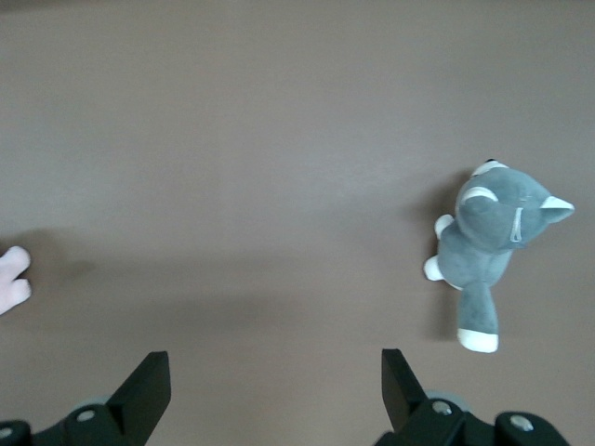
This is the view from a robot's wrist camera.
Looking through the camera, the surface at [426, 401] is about one hundred seven millimetres away.
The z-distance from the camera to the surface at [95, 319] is six hundred thirteen millimetres.
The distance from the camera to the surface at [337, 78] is five hundred ninety-six millimetres.
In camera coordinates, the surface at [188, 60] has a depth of five hundred ninety-four millimetres.
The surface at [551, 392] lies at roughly six hundred twenty-one millimetres from the camera.
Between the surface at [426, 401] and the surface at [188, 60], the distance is six hundred twenty-seven millimetres.
